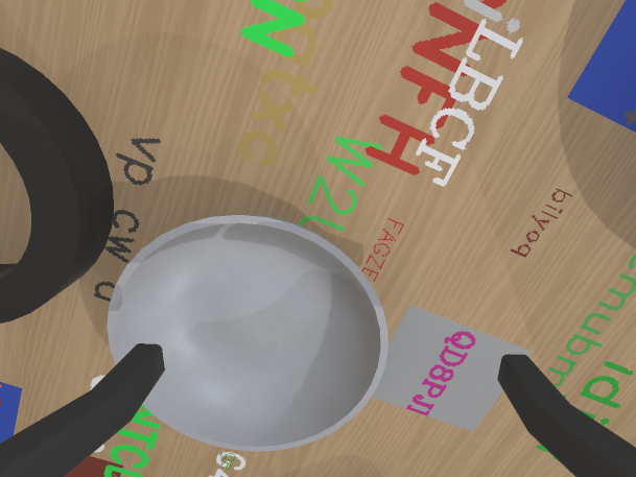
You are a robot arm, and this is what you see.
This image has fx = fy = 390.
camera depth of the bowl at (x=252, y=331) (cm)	18.4
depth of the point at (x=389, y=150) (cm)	15.7
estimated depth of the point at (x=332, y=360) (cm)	18.1
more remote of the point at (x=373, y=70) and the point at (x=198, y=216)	point at (x=198, y=216)
